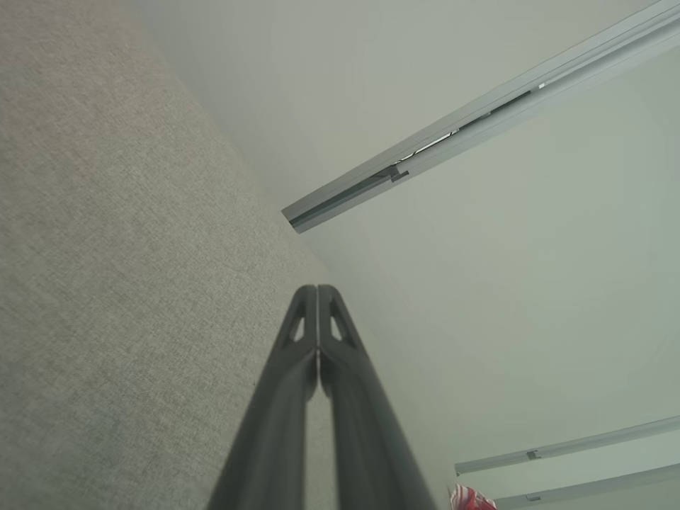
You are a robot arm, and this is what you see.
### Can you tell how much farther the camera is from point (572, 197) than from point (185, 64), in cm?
10.0 centimetres

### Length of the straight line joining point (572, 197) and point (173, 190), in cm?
72.9 centimetres

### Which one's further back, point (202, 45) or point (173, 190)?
point (202, 45)

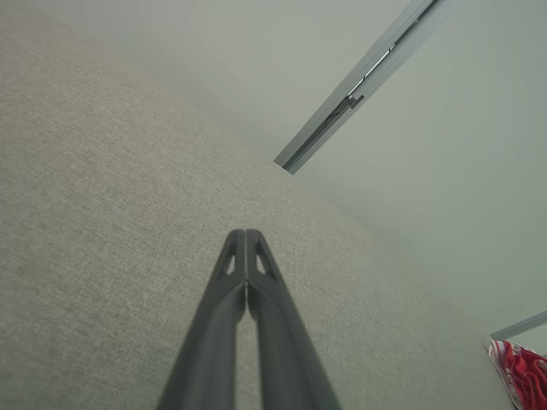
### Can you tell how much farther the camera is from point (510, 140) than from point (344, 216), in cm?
22.6 centimetres

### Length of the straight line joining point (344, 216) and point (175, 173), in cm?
30.8 centimetres

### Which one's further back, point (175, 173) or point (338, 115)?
point (338, 115)

